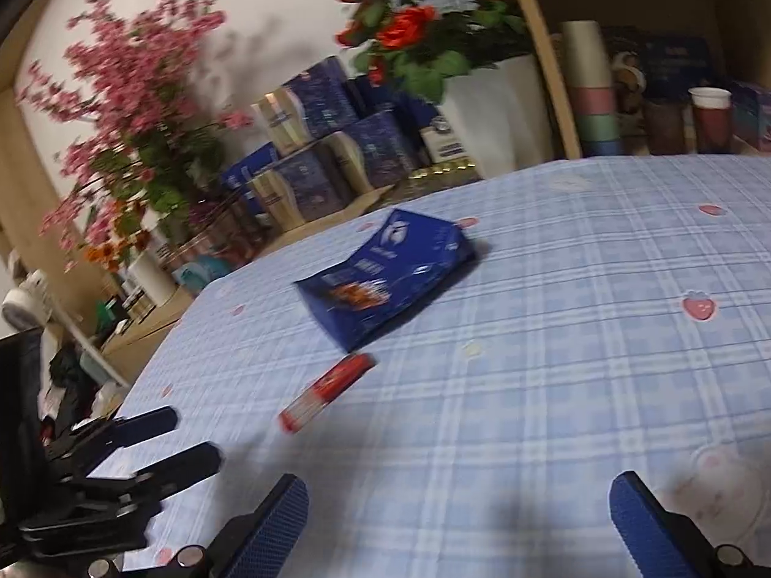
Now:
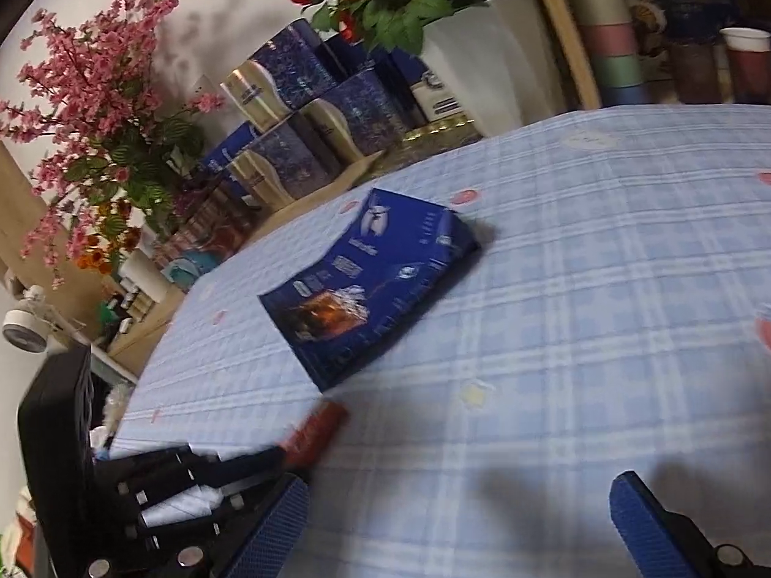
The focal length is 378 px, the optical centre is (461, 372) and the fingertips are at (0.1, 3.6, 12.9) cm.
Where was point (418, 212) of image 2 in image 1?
[432, 227]
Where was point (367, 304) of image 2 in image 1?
[389, 290]
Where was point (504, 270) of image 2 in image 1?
[496, 271]
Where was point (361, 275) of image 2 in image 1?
[383, 272]
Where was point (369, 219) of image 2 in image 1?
[389, 232]
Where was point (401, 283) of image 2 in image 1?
[418, 276]
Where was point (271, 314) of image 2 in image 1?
[305, 295]
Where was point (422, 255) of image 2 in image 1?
[435, 258]
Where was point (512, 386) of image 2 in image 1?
[501, 341]
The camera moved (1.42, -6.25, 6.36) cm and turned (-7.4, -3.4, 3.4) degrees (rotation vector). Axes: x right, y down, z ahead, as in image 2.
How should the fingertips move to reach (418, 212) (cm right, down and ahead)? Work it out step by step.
Match in image 1: (432, 227)
Lens distortion: small
With the camera's turn undone = (432, 227) rotated by (7.4, 3.4, -3.4) degrees = (443, 170)
Disparity in y = 170 − 212 = -42 px
Pixels from centre = 170 − 372 = -202 px
Depth = (focal length × move down − pixels from centre × move ahead) ÷ disparity = (378 × (-6.25) − (-202) × 6.36) ÷ (-42) = (-2362.5 − (-1284.72)) ÷ (-42) = -1077.78 ÷ (-42) = 25.7 cm
Right of the camera ≈ -3.1 cm
Down from the camera ≈ -11.7 cm
Offset = (right, down, depth) − fingertips = (-3.1, -11.7, 25.7) − (0.1, 3.6, 12.9) = (-3.2, -15.3, 12.8) cm
Would closing now pinch that exact spot? no
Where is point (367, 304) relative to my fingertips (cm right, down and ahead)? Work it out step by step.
Match in image 1: (389, 290)
Lens distortion: small
With the camera's turn undone = (389, 290) rotated by (7.4, 3.4, -3.4) degrees = (404, 242)
Disparity in y = 242 − 304 = -62 px
Pixels from centre = 242 − 372 = -130 px
Depth = (focal length × move down − pixels from centre × move ahead) ÷ disparity = (378 × (-6.25) − (-130) × 6.36) ÷ (-62) = (-2362.5 − (-826.8)) ÷ (-62) = -1535.7 ÷ (-62) = 24.8 cm
Right of the camera ≈ -6.3 cm
Down from the camera ≈ -4.6 cm
Offset = (right, down, depth) − fingertips = (-6.3, -4.6, 24.8) − (0.1, 3.6, 12.9) = (-6.4, -8.2, 11.9) cm
Would closing now pinch that exact spot? no
